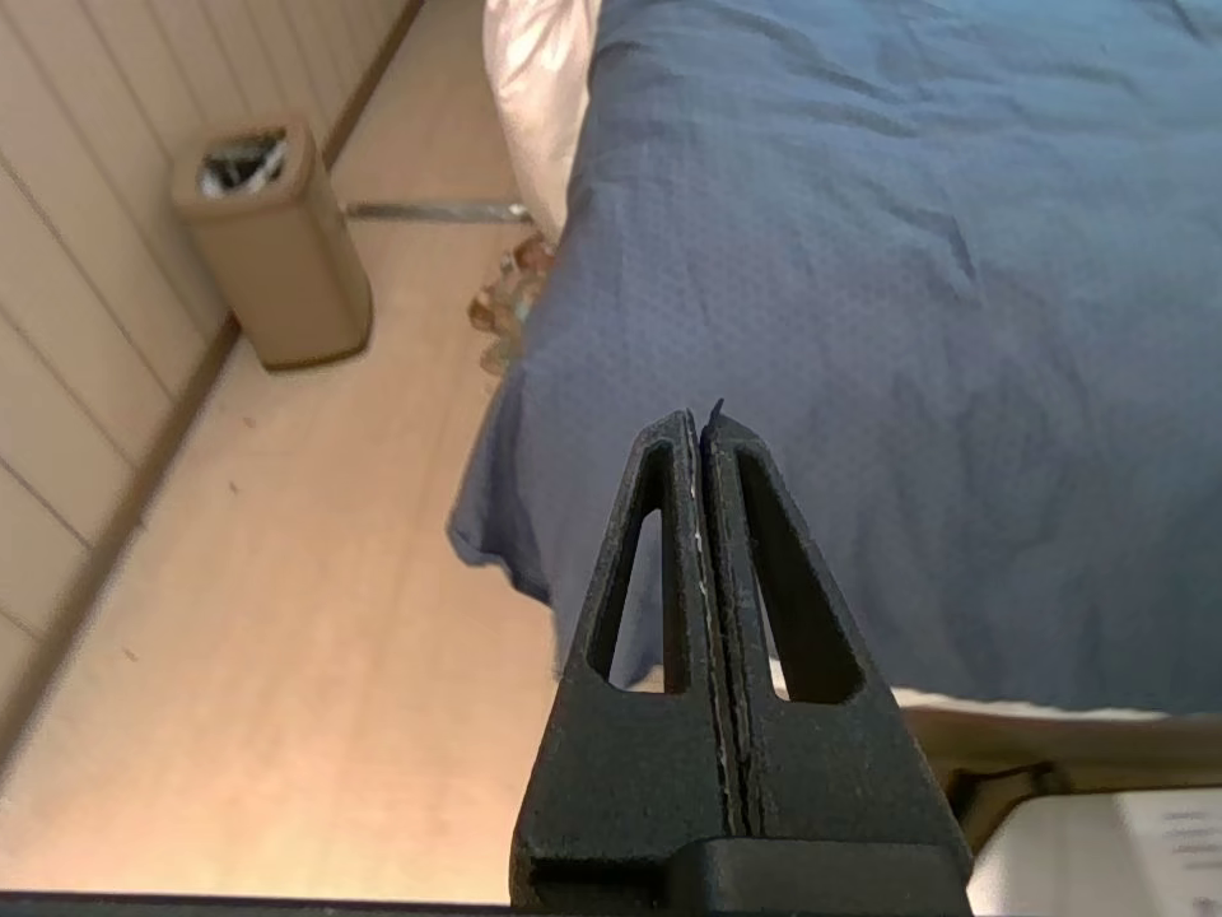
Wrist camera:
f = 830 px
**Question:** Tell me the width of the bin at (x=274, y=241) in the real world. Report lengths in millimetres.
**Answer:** ~206 mm

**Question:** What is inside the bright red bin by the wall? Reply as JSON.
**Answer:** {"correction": "The bin by the wall is tan or brown, not bright red.", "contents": "something dark and whitish, possibly a liner or rubbish"}

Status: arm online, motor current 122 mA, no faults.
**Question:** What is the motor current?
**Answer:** 122 mA

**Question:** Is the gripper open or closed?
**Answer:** The gripper is closed.

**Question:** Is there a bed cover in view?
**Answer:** Yes, there is.

